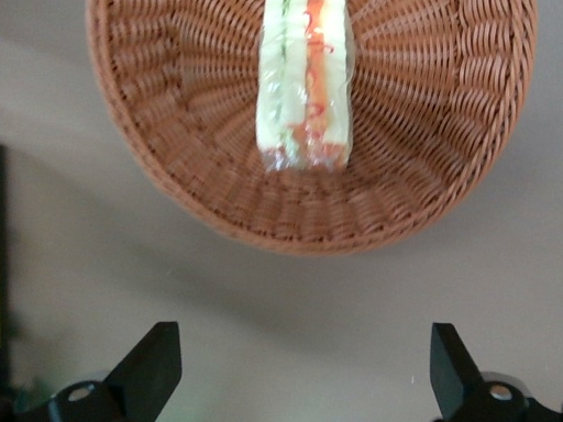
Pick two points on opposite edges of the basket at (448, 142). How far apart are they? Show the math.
Real size ~ 29.1 cm
Edges: (101, 88), (527, 88)
Apparent size = 527 - 101 = 426 px
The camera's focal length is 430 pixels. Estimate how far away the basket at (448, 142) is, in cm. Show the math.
Depth = focal length * real size / apparent size = 430 * 29.1 / 426 = 29.4 cm
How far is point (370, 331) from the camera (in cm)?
42.7
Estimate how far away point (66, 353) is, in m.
0.495
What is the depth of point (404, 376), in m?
0.444
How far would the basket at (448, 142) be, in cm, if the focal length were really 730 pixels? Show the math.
Depth = focal length * real size / apparent size = 730 * 29.1 / 426 = 49.9 cm
